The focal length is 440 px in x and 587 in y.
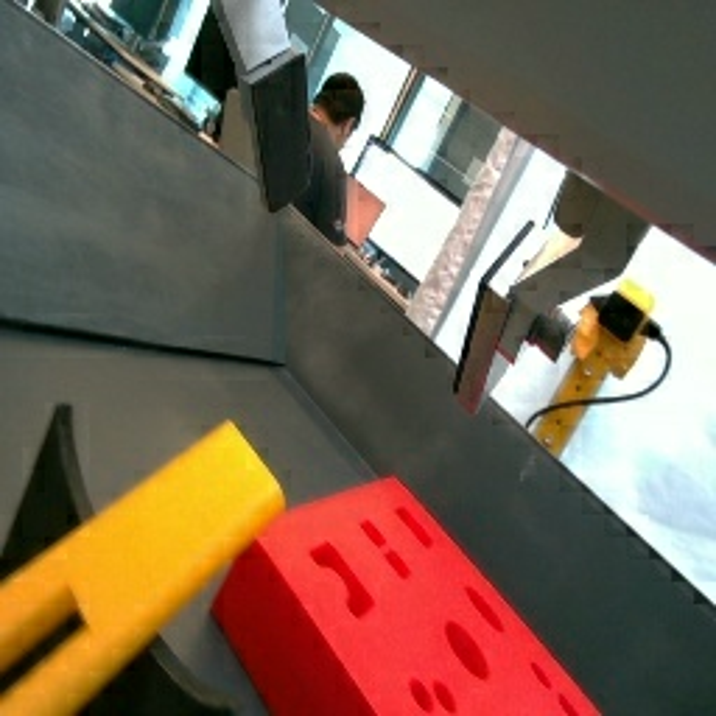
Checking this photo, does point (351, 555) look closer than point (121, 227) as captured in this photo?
Yes

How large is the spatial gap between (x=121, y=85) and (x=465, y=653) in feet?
1.66

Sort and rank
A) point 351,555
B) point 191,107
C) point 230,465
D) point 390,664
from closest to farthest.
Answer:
point 230,465
point 390,664
point 351,555
point 191,107

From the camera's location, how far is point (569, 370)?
0.55m

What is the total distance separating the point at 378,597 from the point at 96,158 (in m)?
0.38

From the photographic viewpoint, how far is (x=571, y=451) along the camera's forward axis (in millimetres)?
587

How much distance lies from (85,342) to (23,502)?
20.8 cm

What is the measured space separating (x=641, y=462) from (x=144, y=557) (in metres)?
0.60

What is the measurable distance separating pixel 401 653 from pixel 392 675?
0.02 m

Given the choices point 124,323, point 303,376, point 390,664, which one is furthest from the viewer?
point 303,376

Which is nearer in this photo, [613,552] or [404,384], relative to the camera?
[613,552]

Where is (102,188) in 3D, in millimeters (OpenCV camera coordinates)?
(-231, -118, 403)

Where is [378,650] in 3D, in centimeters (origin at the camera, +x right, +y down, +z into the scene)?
(1.6, 12.2, 24.1)

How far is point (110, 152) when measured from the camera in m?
0.42

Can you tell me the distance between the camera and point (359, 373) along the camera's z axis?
59.4 centimetres

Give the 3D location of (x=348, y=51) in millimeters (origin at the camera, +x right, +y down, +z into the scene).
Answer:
(-13, -2249, 4246)

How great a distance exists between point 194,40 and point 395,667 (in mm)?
5011

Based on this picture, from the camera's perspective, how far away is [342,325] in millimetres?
614

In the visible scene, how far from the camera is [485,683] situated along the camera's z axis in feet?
0.92

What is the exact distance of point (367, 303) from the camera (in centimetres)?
60.7

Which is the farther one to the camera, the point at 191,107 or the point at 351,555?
the point at 191,107

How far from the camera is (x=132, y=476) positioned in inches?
11.61

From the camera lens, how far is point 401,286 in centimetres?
245.8
